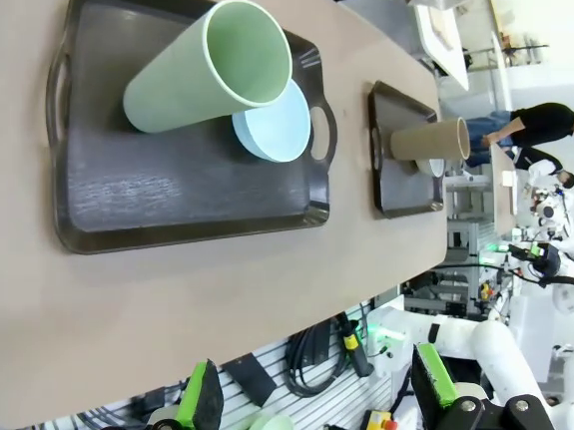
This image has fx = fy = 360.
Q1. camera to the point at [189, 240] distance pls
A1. 14.3 in.

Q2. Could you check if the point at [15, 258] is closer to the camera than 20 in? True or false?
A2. True.

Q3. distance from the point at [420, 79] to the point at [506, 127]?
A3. 65.1 in.

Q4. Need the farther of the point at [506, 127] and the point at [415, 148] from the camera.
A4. The point at [506, 127].

